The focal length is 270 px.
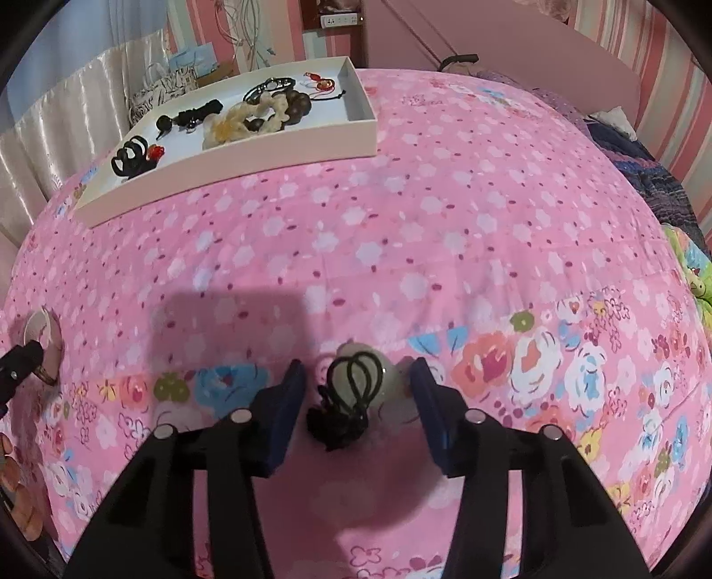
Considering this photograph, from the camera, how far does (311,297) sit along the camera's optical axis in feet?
0.472

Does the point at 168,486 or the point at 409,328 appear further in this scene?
the point at 409,328

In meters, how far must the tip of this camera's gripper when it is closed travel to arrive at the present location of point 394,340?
0.022

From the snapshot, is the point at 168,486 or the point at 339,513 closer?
the point at 168,486

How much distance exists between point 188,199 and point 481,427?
0.822 feet

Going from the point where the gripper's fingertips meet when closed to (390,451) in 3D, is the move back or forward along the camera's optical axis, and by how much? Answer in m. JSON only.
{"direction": "back", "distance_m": 0.025}

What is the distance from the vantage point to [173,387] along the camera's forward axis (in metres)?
0.119

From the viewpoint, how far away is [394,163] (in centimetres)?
19.5

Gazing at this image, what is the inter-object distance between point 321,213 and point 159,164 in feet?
0.771

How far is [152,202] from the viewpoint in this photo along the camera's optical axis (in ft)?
0.651

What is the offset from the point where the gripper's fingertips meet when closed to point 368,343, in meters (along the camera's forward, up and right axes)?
(0.002, 0.012, 0.005)

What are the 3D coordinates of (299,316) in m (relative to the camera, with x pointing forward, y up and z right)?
(0.139, -0.012, -0.029)

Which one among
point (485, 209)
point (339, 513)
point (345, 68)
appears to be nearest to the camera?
point (339, 513)

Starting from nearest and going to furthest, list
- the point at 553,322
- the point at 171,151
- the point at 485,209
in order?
1. the point at 553,322
2. the point at 485,209
3. the point at 171,151

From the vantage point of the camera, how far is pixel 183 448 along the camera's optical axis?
61mm

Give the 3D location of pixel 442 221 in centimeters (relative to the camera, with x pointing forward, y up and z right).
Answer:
(16.5, 4.5, 5.5)

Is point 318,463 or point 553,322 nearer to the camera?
point 318,463

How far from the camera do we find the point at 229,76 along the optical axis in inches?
29.69

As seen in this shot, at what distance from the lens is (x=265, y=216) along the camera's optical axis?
175 millimetres

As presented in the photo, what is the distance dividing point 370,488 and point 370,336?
0.238 feet

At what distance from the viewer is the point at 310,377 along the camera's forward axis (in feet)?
0.405

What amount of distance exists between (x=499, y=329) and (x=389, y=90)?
0.963 ft

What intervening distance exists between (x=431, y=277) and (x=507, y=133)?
0.203 m

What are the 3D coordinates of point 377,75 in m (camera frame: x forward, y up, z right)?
(0.295, 0.305, 0.029)

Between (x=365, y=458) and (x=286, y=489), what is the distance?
0.039 metres

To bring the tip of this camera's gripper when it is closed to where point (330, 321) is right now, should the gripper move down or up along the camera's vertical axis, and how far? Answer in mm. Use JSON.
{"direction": "up", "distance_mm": 22}

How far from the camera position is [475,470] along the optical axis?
0.174 feet
